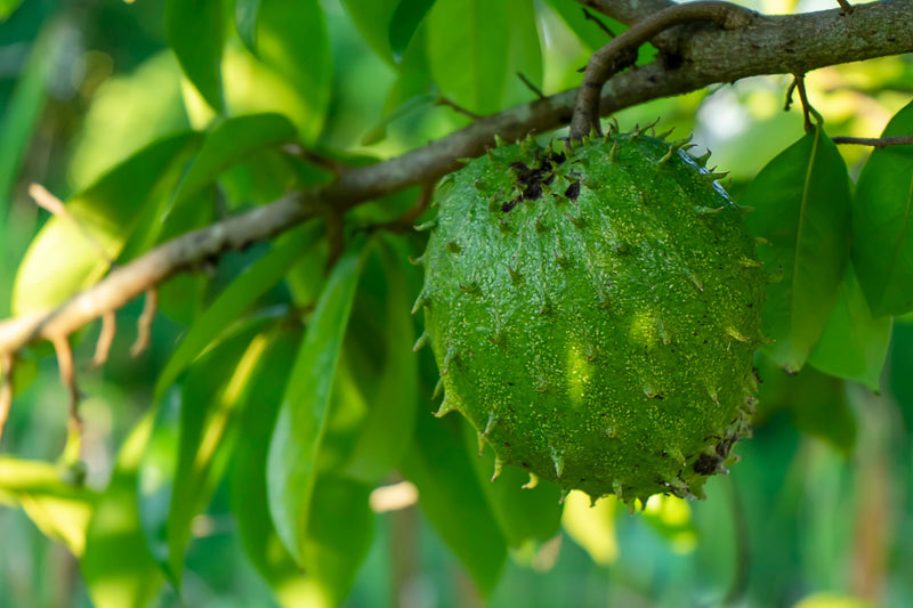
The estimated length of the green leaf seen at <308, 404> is 12.5 centimeters.
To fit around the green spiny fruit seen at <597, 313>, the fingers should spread 13.1 centimeters.
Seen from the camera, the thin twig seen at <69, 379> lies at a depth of 60.8 centimeters.
